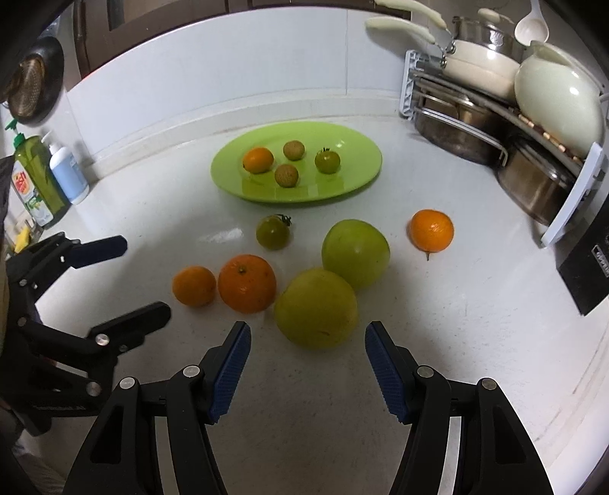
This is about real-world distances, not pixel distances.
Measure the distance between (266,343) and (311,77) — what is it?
46.1 centimetres

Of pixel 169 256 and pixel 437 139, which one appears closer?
pixel 169 256

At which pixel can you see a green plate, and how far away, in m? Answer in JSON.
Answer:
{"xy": [353, 140], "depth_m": 0.304}

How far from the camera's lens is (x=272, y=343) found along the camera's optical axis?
0.15m

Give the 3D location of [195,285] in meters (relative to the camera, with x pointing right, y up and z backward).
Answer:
(-0.081, -0.017, -0.155)

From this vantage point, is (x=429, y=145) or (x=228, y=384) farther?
(x=429, y=145)

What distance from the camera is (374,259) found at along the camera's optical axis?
0.15m

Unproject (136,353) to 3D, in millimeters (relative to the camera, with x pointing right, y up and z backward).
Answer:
(-141, -76, -145)

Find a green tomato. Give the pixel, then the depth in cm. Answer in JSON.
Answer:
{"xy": [272, 232], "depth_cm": 18.9}

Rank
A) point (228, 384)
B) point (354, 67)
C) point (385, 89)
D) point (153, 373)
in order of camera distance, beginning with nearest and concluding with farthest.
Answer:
1. point (228, 384)
2. point (153, 373)
3. point (354, 67)
4. point (385, 89)

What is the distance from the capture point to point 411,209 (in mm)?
233

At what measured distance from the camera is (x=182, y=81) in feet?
0.96

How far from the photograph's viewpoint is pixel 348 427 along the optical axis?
11.7 centimetres

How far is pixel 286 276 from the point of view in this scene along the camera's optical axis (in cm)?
18.7

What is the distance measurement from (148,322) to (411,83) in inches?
21.89

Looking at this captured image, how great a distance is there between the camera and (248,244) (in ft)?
0.69

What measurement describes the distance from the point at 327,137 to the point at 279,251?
22.4 centimetres

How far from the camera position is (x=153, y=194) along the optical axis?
0.913 feet

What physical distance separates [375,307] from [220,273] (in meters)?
0.11
